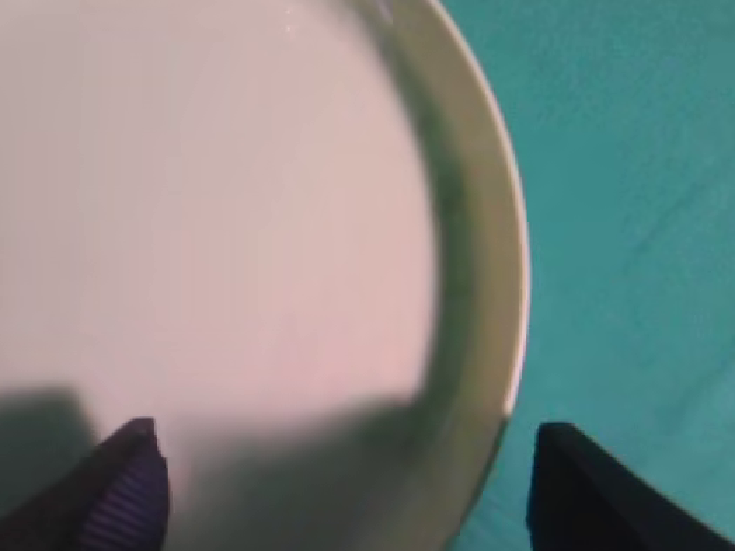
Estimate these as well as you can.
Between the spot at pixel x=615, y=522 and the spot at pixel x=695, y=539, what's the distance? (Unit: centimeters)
0.9 centimeters.
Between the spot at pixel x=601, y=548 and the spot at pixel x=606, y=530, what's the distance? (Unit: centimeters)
0.4 centimeters.
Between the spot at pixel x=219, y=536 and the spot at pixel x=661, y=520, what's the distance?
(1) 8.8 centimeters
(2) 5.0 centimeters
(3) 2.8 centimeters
(1)
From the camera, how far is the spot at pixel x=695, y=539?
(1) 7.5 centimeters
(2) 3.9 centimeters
(1)
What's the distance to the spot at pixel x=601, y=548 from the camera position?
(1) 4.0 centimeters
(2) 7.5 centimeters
(2)
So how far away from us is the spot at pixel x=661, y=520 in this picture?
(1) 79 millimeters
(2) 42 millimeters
(1)
